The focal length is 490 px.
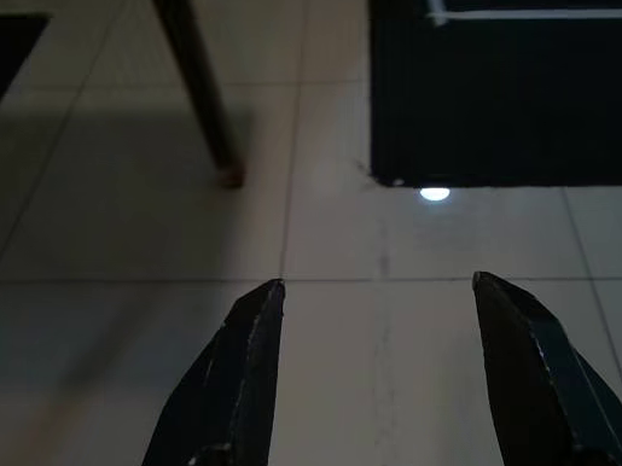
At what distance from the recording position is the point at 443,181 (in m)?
0.97

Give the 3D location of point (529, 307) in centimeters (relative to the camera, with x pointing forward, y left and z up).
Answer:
(8.9, -4.0, -1.4)

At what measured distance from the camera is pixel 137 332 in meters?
0.86

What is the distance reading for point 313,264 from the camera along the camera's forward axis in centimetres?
89.2

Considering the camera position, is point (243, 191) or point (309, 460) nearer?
point (309, 460)

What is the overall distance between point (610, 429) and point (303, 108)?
1110 mm

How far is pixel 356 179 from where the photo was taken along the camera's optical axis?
0.99m

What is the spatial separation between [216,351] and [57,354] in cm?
89.3

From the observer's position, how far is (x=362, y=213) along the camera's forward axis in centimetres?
94.5

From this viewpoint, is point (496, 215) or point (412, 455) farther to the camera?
point (496, 215)

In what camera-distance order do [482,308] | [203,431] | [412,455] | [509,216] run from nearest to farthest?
[203,431] → [482,308] → [412,455] → [509,216]

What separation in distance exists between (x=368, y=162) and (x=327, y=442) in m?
0.55

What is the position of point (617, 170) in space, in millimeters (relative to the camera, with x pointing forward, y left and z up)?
(944, -611, 124)

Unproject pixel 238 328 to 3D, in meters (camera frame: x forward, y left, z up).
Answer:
(0.088, 0.013, -0.017)

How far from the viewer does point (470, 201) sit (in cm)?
93.7

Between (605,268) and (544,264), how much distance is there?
106mm

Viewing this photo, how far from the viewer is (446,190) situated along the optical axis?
957 mm

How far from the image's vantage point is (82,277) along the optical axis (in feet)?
3.05

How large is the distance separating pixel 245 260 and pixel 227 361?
839 millimetres

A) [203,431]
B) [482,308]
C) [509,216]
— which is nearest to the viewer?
[203,431]

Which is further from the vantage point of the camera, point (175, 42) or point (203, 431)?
point (175, 42)

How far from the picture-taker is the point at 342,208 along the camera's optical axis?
95.5cm

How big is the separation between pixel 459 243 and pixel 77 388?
2.267 feet
